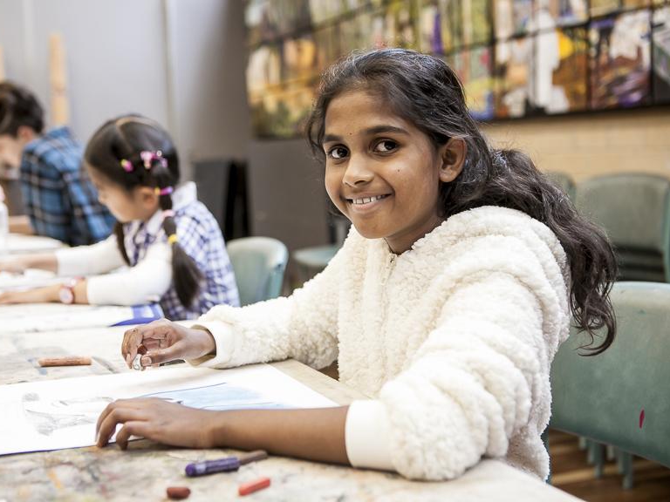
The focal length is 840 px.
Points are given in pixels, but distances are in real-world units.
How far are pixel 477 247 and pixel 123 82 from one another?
18.3 feet

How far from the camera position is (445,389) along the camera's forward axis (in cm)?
76

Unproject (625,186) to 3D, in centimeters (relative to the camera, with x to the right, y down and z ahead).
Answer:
(109, -24, 317)

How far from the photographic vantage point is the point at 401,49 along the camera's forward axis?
44.7 inches

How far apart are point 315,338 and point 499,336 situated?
19.1 inches

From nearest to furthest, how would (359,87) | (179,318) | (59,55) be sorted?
(359,87), (179,318), (59,55)

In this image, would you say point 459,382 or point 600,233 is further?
point 600,233

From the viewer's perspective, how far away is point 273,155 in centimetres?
567

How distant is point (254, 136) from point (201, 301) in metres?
4.20

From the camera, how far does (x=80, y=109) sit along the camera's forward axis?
235 inches

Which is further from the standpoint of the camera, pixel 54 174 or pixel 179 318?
pixel 54 174

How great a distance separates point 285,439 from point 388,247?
1.39 feet

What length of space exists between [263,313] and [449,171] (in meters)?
0.35

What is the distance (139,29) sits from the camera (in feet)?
20.3

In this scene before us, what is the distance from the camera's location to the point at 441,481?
2.42 feet

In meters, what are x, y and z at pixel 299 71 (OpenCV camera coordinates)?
(-0.23, -1.18, 5.53)

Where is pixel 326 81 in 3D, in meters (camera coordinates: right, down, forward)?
(-0.01, -0.23, 1.15)

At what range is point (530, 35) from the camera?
358 centimetres

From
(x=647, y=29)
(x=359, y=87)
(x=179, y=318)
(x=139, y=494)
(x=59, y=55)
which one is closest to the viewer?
(x=139, y=494)

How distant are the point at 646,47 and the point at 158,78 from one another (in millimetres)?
4082

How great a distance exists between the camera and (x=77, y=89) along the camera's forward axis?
5964mm

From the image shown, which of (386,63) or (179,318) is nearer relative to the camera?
(386,63)

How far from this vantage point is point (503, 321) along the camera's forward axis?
0.83 meters
